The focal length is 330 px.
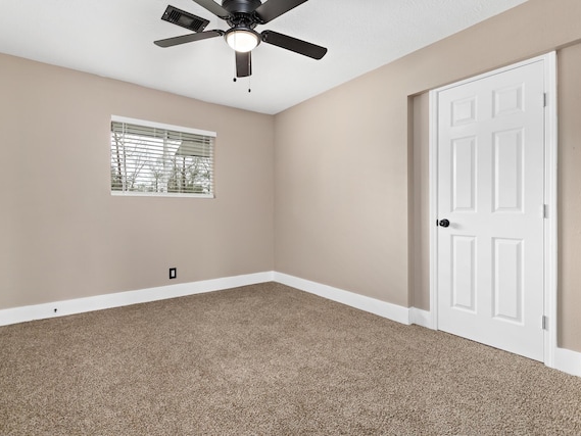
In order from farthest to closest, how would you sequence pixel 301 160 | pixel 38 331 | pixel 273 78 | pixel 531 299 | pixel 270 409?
pixel 301 160 > pixel 273 78 > pixel 38 331 > pixel 531 299 > pixel 270 409

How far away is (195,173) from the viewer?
4.22 m

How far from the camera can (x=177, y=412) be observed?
171cm

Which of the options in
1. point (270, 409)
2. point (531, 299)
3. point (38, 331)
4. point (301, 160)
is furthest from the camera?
point (301, 160)

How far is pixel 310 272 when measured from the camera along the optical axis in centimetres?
427

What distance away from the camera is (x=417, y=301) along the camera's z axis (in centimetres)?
312

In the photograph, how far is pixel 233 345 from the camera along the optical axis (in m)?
2.58

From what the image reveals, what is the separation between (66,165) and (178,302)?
1.85m

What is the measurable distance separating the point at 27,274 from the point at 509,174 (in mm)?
4268

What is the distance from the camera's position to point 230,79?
355 cm

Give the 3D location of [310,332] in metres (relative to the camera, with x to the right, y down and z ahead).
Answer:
(0.18, 1.01, 2.89)

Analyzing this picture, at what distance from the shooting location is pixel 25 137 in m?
3.07

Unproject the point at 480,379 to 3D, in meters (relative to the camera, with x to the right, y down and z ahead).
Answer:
(1.19, 1.02, 2.09)

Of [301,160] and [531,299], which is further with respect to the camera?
[301,160]

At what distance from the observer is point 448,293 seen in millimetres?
2878

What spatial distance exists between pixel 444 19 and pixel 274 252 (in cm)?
345

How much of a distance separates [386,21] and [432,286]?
2238 millimetres

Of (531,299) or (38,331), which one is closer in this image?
(531,299)

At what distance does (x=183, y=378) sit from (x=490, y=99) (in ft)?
9.85

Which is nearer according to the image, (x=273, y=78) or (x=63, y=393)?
(x=63, y=393)

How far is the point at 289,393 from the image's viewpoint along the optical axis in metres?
1.90

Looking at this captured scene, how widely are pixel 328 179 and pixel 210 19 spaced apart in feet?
6.95

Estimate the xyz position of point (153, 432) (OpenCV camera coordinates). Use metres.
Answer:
(-0.65, 1.02, 1.55)
